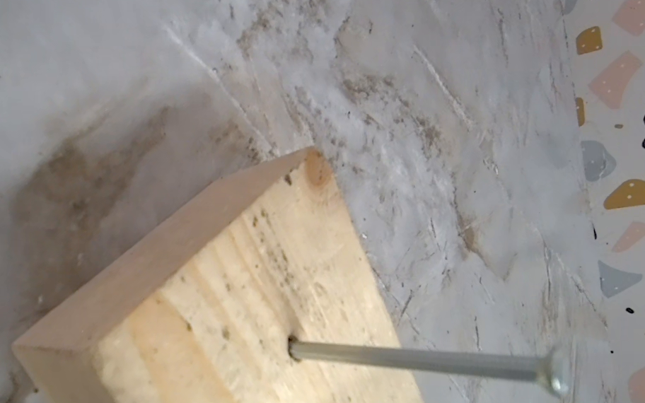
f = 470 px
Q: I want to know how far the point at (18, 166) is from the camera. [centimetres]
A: Its depth is about 9.5 centimetres.
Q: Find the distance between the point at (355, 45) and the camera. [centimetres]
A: It's about 22.2 centimetres away.
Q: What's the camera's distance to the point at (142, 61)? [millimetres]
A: It's 129 millimetres away.
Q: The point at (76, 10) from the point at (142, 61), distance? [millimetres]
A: Roughly 21 millimetres in a straight line.
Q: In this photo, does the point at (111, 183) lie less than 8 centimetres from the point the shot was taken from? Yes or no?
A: no
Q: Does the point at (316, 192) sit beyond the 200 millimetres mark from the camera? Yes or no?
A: no
